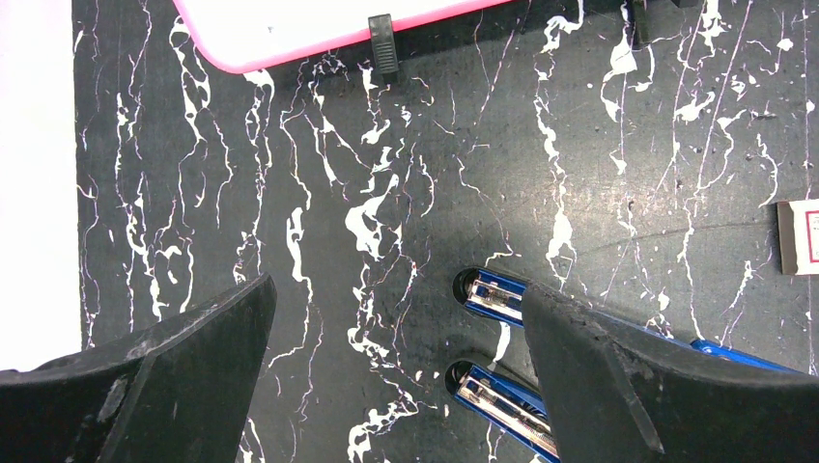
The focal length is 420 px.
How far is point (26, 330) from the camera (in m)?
0.35
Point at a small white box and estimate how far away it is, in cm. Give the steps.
Location: (797, 211)
Edges: (798, 201), (798, 274)
Span in the image = 274 - 201 = 73 px
Actual span ≈ 3.8 cm
Distance from the camera = focal length × actual span / span in the image = 420 × 3.8 / 73 = 21.9 cm
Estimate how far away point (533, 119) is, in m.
0.26
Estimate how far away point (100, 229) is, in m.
0.34
